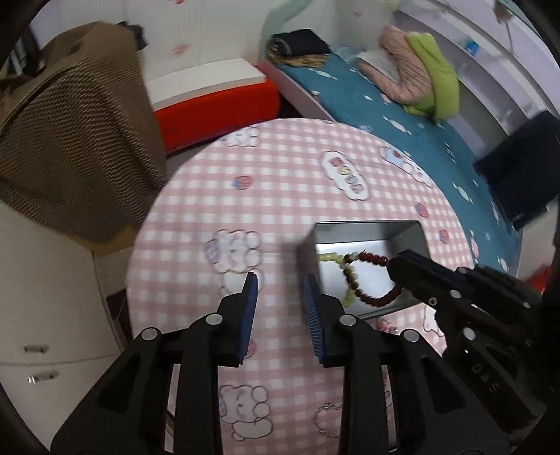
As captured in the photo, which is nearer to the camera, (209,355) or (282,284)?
(209,355)

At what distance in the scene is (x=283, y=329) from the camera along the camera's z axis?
0.210 meters

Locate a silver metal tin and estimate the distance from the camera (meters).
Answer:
[408, 238], 0.239 meters

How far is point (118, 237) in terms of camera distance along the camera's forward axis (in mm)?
699

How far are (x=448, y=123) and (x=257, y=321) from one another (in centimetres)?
187.5

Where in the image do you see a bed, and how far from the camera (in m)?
(403,133), 0.884 m

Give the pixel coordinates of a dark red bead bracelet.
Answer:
[371, 299]

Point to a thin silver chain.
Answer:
[327,420]

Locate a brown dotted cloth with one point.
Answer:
[70,140]

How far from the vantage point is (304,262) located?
0.220m

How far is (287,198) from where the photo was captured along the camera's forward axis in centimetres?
27.6

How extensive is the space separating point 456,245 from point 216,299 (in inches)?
16.22

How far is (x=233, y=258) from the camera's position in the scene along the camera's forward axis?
0.232m

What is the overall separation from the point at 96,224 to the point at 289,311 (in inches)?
29.40

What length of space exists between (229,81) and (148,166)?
0.661m

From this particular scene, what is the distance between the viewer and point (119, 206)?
537mm

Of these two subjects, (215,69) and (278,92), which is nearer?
(215,69)

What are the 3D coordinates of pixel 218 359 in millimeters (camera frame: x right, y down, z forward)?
(-23, 50, 67)

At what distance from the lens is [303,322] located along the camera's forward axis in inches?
8.53

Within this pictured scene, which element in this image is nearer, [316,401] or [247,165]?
[316,401]

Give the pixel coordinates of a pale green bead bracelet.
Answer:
(329,258)

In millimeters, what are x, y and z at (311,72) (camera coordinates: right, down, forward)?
(171, -837, 957)

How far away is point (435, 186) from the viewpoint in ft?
1.153
